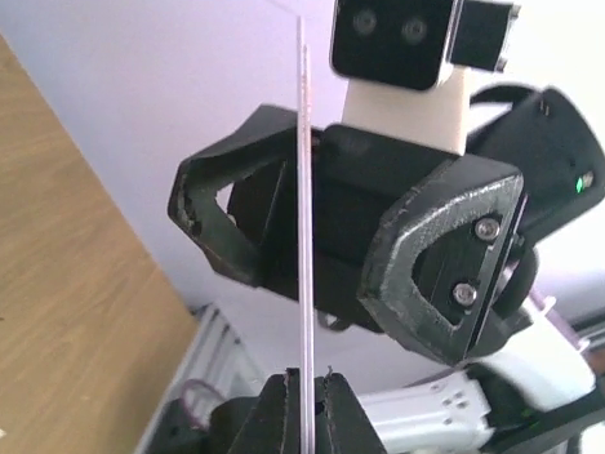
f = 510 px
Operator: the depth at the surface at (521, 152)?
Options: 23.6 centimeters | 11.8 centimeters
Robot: 23.6 centimeters
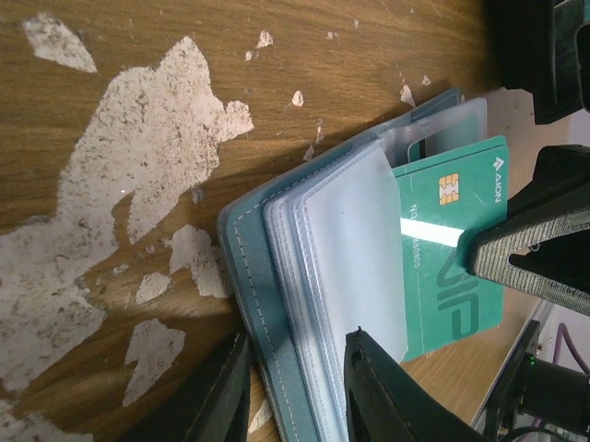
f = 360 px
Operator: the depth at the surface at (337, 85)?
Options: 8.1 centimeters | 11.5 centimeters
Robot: 11.5 centimeters
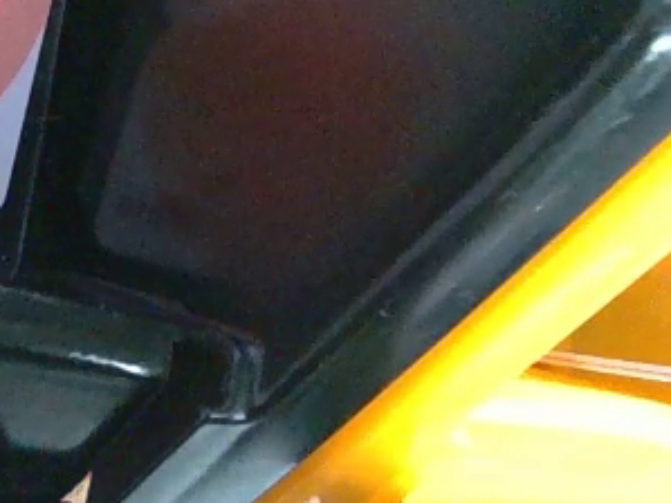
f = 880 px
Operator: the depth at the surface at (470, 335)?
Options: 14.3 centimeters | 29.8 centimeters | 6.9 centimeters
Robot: 6.9 centimeters
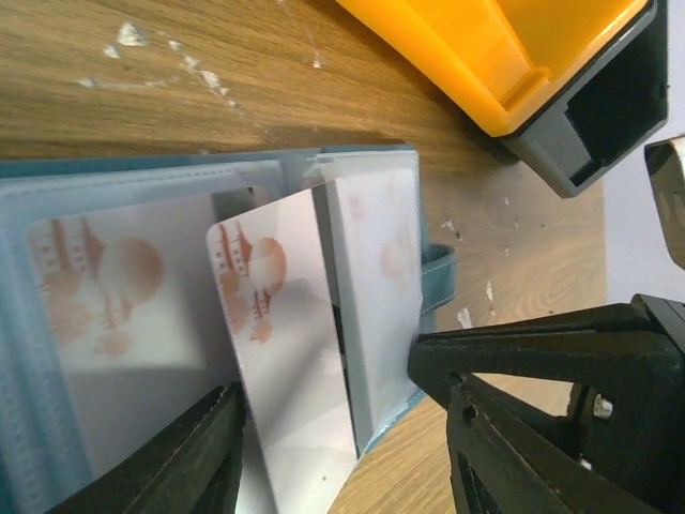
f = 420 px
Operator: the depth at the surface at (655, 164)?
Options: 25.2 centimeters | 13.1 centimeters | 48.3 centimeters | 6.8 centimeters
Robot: 13.1 centimeters
